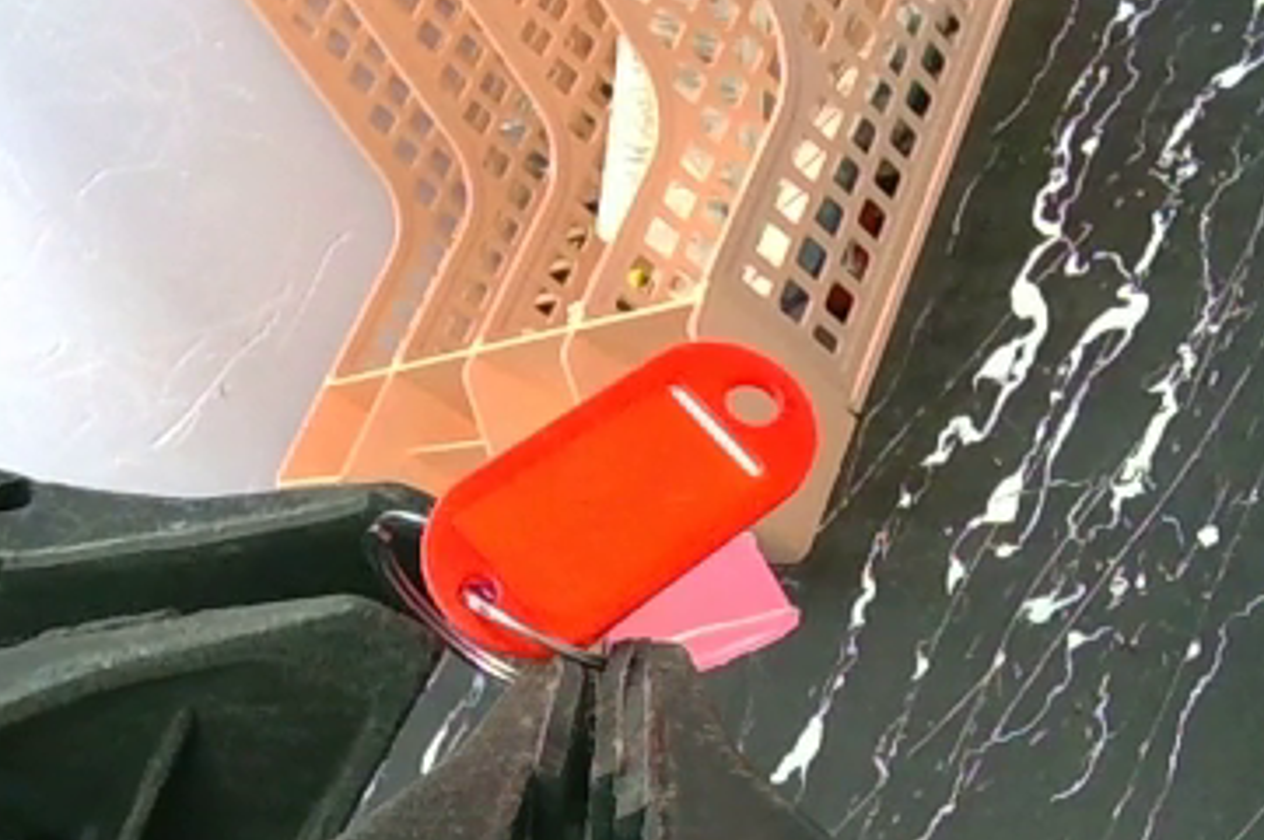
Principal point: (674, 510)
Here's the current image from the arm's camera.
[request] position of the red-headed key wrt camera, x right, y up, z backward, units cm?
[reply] (0.1, 0.6, -14.8)
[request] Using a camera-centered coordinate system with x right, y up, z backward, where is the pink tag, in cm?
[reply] (0.6, -1.2, -16.4)
